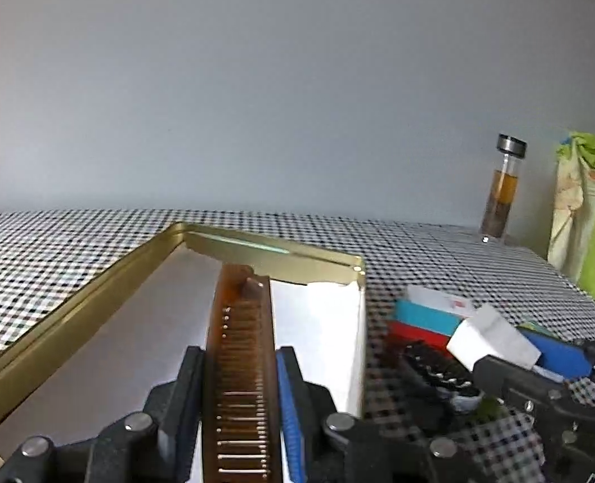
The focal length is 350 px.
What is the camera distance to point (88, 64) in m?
0.39

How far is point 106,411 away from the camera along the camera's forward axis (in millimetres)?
159

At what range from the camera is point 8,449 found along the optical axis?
109 millimetres

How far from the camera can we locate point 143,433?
0.208ft

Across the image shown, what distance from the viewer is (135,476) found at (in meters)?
0.05

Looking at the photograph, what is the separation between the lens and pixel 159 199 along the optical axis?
1.644 feet

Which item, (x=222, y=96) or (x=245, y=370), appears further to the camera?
(x=222, y=96)

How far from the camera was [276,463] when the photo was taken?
0.09 meters

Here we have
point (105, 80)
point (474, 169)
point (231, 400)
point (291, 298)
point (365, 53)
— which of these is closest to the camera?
point (231, 400)

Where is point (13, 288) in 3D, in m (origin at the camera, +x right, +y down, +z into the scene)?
(-0.276, 0.042, 0.247)

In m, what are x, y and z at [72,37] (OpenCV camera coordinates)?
(-0.317, -0.321, 0.364)

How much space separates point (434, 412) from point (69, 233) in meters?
0.45

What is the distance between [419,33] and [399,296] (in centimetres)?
43.5

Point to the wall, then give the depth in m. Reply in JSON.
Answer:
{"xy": [249, 55], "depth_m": 0.444}

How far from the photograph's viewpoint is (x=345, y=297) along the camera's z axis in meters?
0.30

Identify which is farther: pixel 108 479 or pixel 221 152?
pixel 221 152

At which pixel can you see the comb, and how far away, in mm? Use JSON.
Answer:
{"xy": [243, 380], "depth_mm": 102}

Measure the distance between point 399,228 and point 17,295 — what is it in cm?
55.2

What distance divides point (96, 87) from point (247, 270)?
453 millimetres
